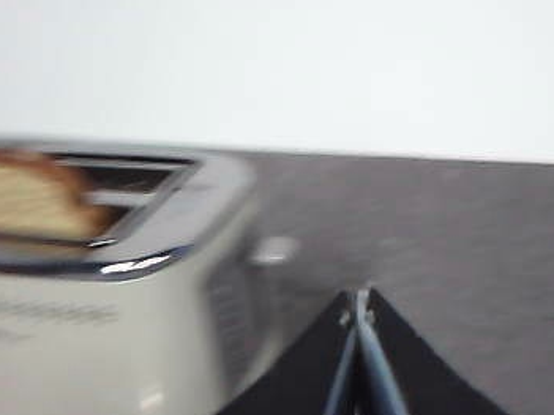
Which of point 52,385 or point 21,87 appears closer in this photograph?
point 52,385

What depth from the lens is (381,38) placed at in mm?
808

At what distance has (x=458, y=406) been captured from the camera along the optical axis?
3.46 inches

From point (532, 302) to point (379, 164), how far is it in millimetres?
311

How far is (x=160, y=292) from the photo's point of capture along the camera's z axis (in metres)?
0.435

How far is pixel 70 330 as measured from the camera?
461mm

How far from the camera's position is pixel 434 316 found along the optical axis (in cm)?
60.6

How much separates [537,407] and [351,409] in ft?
1.434

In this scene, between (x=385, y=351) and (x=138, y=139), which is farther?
(x=138, y=139)

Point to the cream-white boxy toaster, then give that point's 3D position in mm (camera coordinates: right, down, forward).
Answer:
[62, 316], at (-129, 66, 456)

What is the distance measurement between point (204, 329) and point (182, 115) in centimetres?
54.9

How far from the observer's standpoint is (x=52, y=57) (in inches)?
39.21

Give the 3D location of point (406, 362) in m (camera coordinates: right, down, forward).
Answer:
(0.018, 0.022, 0.100)

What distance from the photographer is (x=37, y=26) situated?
0.977 m

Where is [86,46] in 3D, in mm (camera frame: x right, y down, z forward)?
(-250, -213, 967)

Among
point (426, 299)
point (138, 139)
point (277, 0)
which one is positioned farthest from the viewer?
point (138, 139)

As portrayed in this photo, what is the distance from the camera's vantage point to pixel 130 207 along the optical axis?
48.4 cm

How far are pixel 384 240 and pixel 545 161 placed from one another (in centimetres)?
24.0
